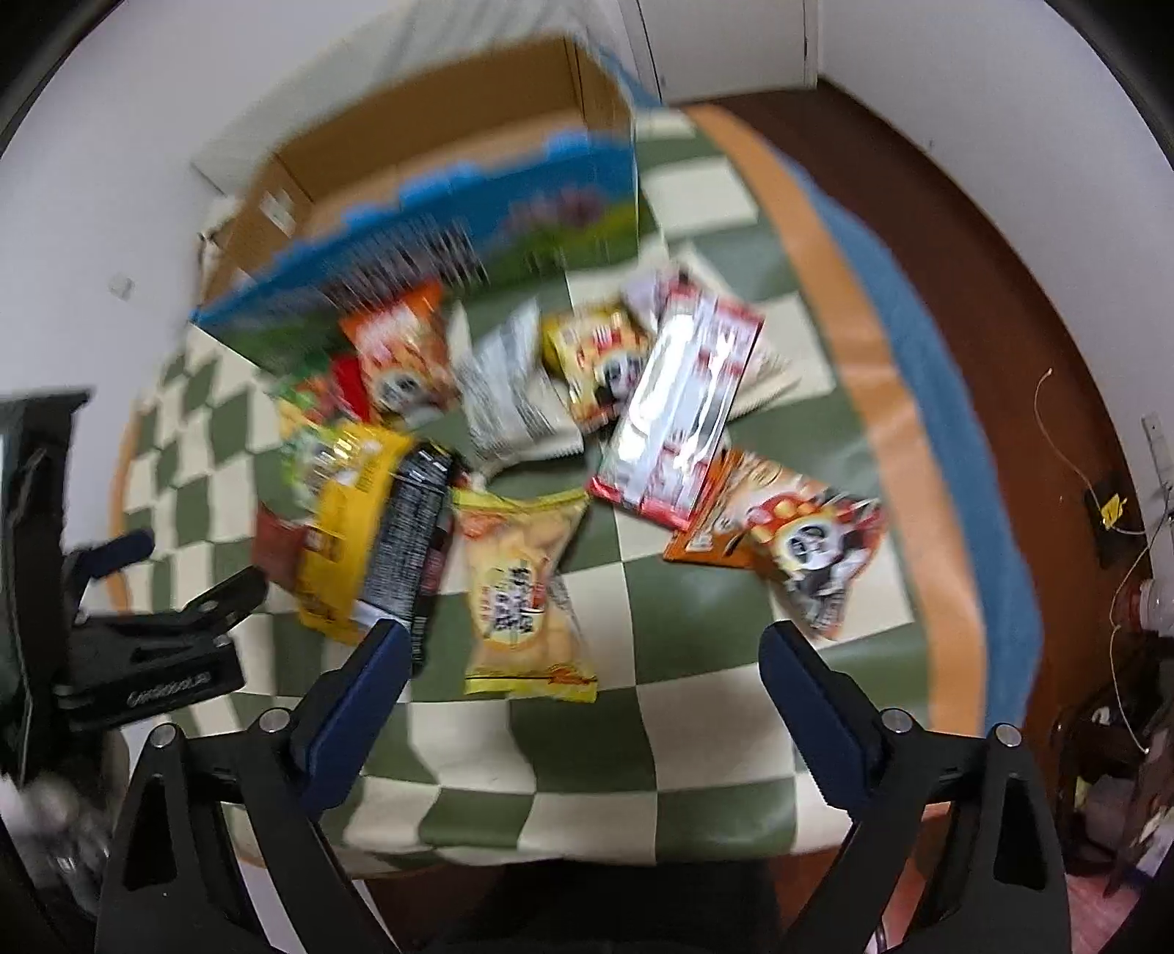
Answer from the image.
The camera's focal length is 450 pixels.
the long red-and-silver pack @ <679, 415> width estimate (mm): 50
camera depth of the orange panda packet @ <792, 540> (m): 0.190
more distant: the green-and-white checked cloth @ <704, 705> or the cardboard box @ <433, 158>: cardboard box
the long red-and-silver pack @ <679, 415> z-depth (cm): 23.2
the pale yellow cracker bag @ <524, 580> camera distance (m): 0.228
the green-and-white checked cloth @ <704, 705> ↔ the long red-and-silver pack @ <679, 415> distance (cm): 15.0
